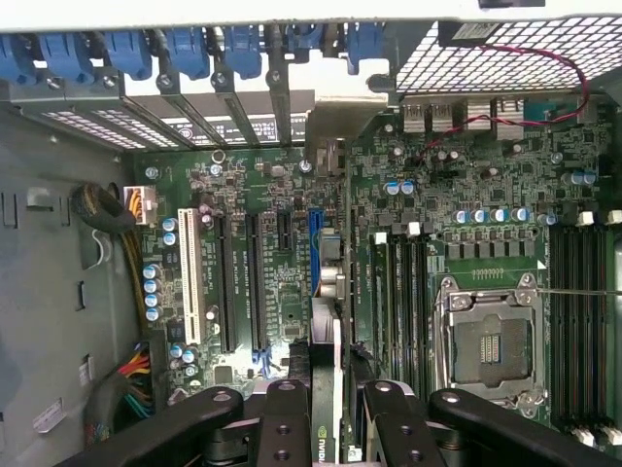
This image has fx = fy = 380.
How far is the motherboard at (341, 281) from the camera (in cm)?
25.4
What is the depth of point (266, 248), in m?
0.252
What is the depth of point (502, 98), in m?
0.223
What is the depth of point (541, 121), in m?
0.244
